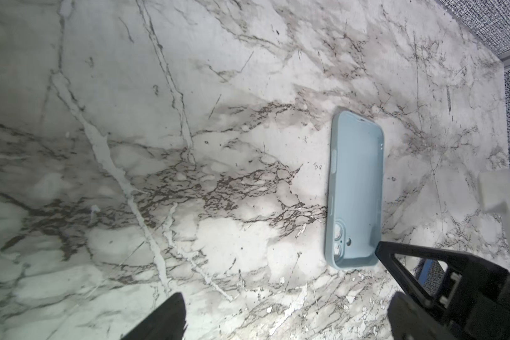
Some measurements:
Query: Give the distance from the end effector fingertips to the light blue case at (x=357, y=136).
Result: Distance is 193mm.
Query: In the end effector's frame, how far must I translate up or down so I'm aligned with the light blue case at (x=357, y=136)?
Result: You'd move 29mm up.
